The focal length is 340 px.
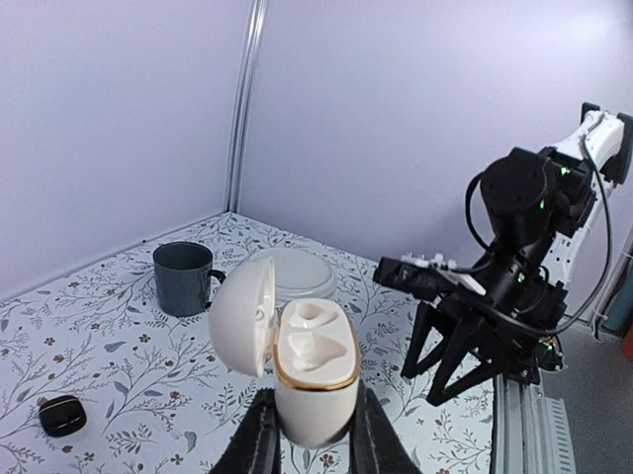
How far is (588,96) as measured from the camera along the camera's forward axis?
501 millimetres

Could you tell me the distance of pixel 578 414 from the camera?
35.9 centimetres

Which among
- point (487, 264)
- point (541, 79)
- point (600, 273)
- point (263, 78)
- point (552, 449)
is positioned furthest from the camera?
point (263, 78)

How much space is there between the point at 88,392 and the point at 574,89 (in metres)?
0.961

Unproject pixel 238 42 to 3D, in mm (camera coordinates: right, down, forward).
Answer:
(-191, -487, 758)

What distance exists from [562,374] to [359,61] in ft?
2.519

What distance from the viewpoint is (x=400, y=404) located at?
0.385 metres

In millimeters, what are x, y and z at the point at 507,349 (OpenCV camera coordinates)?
(167, 100, 245)

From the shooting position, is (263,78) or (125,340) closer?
(125,340)

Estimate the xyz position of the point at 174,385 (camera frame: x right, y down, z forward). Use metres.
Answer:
(-0.166, 0.183, 0.352)

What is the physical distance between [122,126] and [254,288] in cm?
62.1

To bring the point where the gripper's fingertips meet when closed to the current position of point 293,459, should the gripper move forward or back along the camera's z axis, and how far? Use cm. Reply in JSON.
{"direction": "back", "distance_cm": 3.3}

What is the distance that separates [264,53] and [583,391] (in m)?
1.027

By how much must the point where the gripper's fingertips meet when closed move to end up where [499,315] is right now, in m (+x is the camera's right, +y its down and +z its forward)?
(0.148, 0.014, 0.142)

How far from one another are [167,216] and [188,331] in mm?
381

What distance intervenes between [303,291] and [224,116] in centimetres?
52.0

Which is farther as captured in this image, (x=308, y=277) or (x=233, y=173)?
(x=233, y=173)

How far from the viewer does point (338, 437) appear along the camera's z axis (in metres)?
0.067

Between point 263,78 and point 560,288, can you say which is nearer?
point 560,288

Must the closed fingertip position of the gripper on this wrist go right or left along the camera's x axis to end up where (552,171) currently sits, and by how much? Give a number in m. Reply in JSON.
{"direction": "right", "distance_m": 0.201}

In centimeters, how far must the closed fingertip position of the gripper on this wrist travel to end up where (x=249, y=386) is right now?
32.6

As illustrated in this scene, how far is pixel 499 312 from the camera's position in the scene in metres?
0.237

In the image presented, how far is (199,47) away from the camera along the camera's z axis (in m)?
0.650

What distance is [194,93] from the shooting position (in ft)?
2.267

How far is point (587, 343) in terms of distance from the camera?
0.542 metres

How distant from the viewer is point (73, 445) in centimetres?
23.4

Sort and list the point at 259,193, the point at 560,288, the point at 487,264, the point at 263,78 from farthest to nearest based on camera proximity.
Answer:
the point at 259,193 > the point at 263,78 > the point at 560,288 > the point at 487,264
